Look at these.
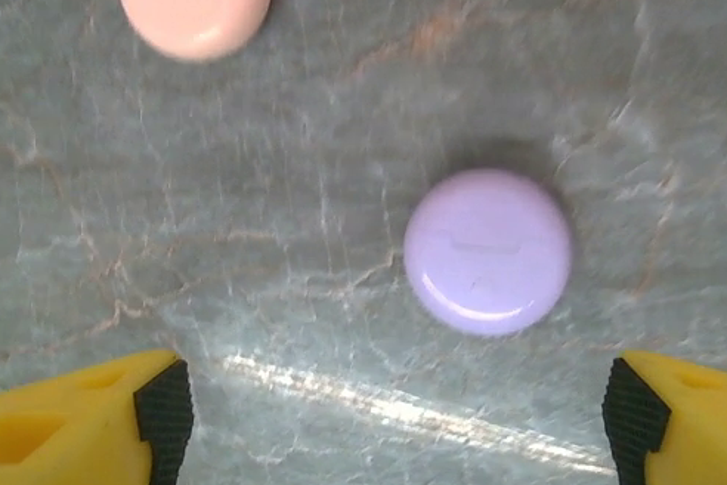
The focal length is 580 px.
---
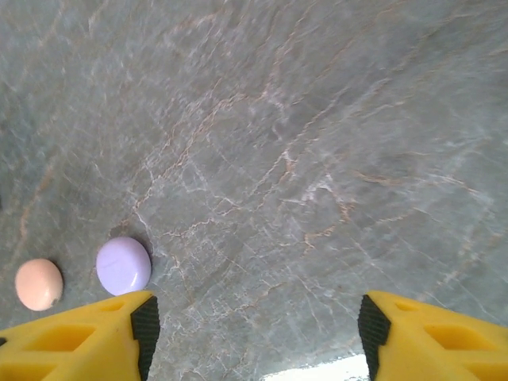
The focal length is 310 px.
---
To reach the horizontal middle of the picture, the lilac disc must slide right.
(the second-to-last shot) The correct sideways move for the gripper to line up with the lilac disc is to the right.
